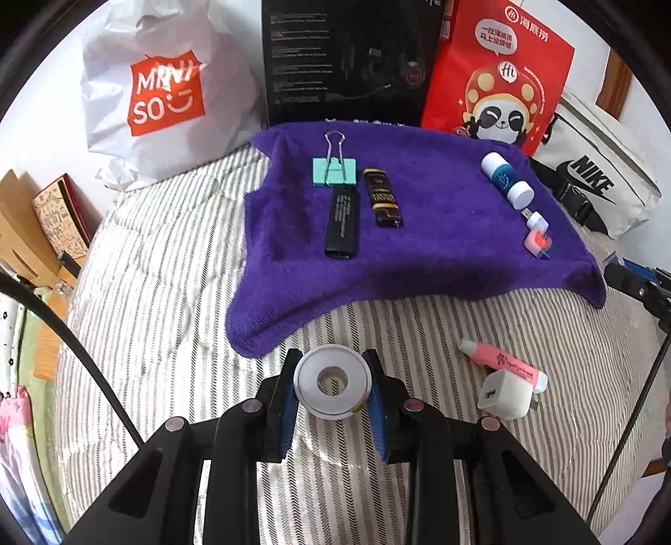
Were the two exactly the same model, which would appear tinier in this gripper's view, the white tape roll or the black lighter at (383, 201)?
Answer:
the black lighter
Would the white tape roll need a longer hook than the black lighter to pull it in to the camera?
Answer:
no
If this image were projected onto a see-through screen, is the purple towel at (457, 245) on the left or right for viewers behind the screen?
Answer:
left
